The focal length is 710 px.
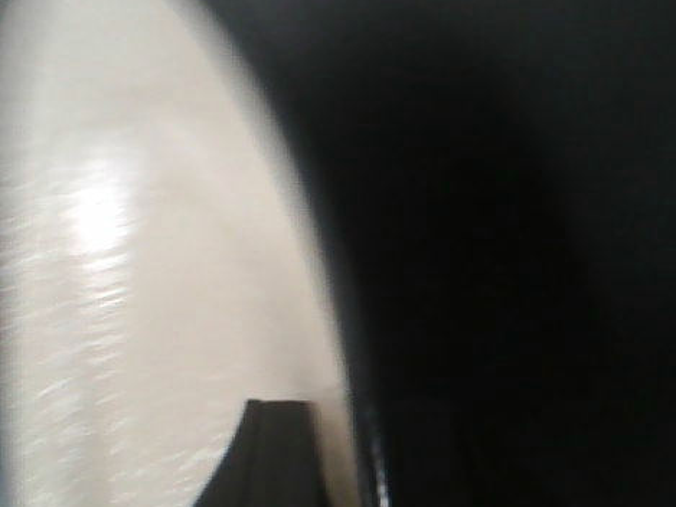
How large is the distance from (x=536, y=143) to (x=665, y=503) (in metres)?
0.064

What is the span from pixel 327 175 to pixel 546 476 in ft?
0.264

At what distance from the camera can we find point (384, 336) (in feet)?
0.503

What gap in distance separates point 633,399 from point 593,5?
0.217ft

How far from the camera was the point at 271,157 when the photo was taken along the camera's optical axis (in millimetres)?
128

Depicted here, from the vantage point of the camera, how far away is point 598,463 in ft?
0.413

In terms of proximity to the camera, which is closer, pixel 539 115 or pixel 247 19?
pixel 539 115

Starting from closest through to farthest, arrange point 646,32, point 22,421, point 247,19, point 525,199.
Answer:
point 646,32
point 525,199
point 247,19
point 22,421

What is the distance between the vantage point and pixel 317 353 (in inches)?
4.85

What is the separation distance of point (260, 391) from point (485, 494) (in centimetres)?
7.7

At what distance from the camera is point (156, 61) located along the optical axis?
0.140 meters

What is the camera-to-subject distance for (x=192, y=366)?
17.7cm

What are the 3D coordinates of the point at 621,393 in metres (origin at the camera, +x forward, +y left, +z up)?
(0.123, -0.049, -0.024)

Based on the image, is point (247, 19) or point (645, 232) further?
point (247, 19)

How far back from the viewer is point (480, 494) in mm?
79

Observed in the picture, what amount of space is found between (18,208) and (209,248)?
9.5 cm

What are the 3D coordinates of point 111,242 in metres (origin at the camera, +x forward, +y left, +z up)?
(0.196, 0.061, 0.003)

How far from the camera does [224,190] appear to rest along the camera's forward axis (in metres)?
0.147

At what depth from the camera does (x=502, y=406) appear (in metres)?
0.139

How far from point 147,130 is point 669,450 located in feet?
0.398

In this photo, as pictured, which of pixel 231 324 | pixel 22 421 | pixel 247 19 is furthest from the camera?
pixel 22 421

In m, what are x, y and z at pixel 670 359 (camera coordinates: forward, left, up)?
(0.114, -0.054, -0.017)

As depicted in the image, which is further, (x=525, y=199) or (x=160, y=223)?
(x=160, y=223)
